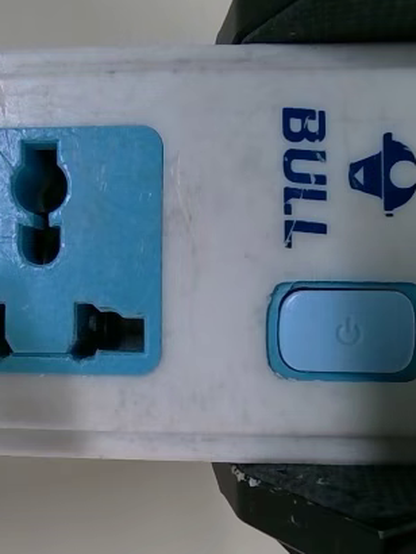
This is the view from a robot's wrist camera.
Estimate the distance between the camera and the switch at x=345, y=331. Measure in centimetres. 7.3 centimeters
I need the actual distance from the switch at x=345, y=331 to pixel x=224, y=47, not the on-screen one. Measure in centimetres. 4.3 centimeters
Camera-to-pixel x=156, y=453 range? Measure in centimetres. 7.3 centimeters
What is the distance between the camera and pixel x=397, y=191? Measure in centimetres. 7.5 centimeters
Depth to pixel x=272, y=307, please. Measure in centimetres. 7.4 centimeters
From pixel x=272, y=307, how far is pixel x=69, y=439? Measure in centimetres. 3.4 centimeters
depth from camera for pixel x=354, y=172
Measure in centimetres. 7.5 centimeters
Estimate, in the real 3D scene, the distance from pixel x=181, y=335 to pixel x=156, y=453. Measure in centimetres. 1.7 centimeters
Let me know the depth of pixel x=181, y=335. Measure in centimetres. 7.3 centimeters
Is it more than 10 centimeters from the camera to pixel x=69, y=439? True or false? false
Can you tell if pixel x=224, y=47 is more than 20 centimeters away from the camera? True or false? false
